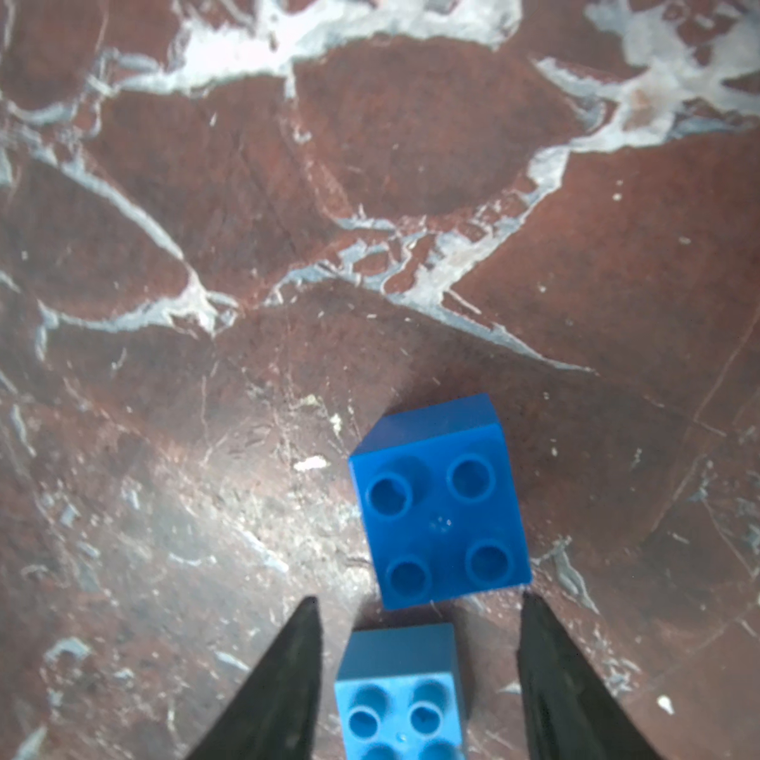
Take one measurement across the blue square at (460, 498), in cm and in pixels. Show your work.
Physical size ≈ 3.2 cm
Opposite edges: (364, 520), (514, 486)
Apparent size = √((514 − 364)² + (520 − 486)²) = 154 px
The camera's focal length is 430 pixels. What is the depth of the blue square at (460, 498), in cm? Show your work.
Distance = focal length × physical size ÷ apparent size = 430 × 3.2 ÷ 154 = 8.9 cm
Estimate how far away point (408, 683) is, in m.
0.113
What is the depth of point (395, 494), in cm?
9.0
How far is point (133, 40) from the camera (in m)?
0.121
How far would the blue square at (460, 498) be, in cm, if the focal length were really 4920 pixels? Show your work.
Distance = focal length × physical size ÷ apparent size = 4920 × 3.2 ÷ 154 = 102.2 cm
